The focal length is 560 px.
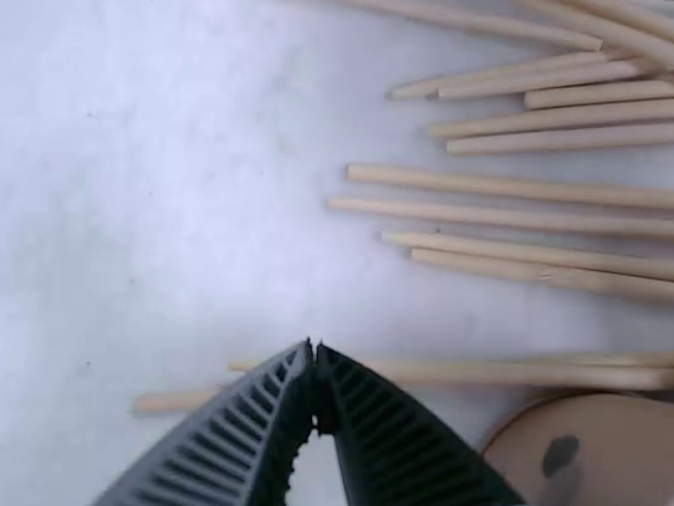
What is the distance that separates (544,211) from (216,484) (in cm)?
11.2

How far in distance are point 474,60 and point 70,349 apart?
0.478ft

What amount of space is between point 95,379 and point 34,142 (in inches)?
3.08

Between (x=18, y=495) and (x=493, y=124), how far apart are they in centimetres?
16.8

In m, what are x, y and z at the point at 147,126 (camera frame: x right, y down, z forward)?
(-0.059, -0.040, 0.176)

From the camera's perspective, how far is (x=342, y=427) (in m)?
0.105

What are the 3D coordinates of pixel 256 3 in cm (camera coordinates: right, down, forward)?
(-2.5, -7.9, 17.8)

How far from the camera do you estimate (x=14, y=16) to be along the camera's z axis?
0.620 feet

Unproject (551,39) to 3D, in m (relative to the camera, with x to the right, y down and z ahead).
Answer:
(0.062, -0.062, 0.164)

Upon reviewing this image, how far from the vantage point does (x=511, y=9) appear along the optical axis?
168mm

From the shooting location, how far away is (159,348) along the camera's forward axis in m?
0.161

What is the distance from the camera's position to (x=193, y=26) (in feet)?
0.589

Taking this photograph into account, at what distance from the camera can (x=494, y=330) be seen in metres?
0.152

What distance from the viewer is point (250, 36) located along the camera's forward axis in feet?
0.579

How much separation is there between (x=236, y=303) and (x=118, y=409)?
4.4 cm

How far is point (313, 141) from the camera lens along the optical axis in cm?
16.8

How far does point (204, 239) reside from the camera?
167 mm

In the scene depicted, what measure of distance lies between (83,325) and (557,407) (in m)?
0.131
